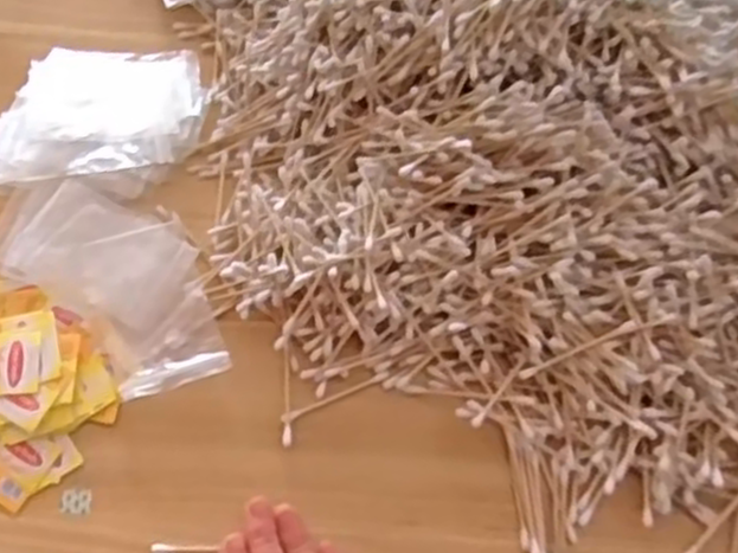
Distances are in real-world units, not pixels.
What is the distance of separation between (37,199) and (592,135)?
1.107 feet

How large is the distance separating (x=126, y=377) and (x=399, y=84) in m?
0.249

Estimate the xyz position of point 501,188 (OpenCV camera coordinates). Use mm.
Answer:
(73, -53, 558)

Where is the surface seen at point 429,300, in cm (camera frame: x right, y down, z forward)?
(3.1, 1.2, 54.3)

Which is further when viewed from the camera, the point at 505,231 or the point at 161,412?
the point at 505,231

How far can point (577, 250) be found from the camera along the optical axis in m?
0.553

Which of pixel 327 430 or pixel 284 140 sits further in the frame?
pixel 284 140

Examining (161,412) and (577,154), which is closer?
(161,412)

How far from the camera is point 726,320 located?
567 mm

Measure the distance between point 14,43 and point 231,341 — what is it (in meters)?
0.282

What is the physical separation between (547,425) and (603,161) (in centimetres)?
15.5

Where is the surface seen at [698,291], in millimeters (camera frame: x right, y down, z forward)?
(174, 5, 563)

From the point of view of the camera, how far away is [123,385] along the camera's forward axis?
1.642 feet

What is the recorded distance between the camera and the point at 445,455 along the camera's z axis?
527mm

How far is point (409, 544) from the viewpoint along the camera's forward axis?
501 millimetres

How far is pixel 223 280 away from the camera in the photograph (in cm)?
54.6

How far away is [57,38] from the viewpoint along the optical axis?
2.009ft

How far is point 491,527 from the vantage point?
1.676 feet

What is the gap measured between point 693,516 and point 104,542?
0.304 meters

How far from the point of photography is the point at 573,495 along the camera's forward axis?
0.527 metres

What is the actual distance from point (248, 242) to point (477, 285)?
134 millimetres
